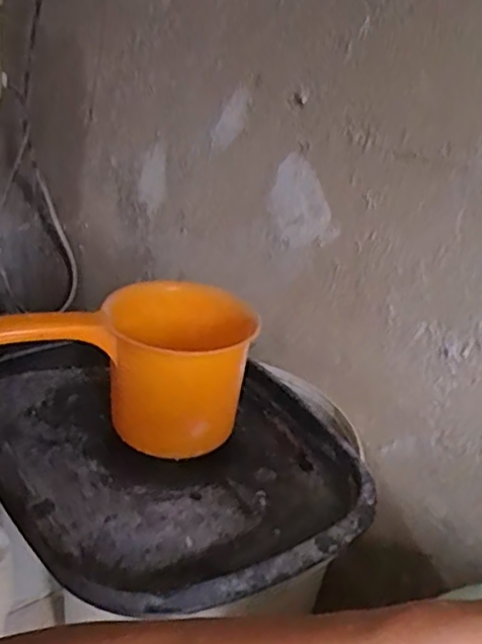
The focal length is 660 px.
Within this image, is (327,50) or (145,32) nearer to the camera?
(327,50)

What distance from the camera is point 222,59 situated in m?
0.812

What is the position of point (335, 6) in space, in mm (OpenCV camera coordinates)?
(90, -301, 652)

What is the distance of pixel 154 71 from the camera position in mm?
916

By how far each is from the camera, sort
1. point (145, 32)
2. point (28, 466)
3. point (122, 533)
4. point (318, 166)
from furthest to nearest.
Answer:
point (145, 32), point (318, 166), point (28, 466), point (122, 533)

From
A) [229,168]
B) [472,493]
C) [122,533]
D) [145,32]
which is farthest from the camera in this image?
[145,32]

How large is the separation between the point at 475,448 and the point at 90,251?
0.771m

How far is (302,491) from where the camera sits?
0.590 m

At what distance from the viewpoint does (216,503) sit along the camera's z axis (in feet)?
1.819

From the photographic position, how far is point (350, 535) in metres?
0.507

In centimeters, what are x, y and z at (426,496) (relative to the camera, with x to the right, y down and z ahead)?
(18.8, 17.8, 67.4)

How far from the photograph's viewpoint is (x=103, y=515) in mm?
524

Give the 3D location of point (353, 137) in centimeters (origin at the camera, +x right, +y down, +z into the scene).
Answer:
(10.9, -17.9, 65.7)

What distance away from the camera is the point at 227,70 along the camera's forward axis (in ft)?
2.600

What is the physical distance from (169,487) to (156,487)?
0.011 metres

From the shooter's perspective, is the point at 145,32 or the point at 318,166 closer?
the point at 318,166

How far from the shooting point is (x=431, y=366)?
2.093 feet

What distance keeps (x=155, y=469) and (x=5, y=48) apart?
766mm

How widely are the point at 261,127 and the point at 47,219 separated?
2.234ft

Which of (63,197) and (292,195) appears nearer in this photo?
(292,195)

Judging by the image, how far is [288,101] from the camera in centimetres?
71.5

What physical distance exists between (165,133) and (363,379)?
0.455 meters

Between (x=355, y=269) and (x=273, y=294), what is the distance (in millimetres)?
129
